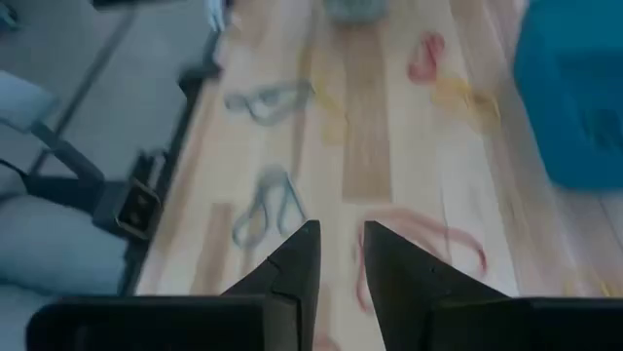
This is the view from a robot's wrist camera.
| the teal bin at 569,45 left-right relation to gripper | right |
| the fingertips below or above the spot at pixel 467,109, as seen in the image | below |
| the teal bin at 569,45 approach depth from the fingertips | 228 millimeters |
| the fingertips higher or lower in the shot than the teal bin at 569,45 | lower |
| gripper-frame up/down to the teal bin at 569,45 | up 69 millimeters |
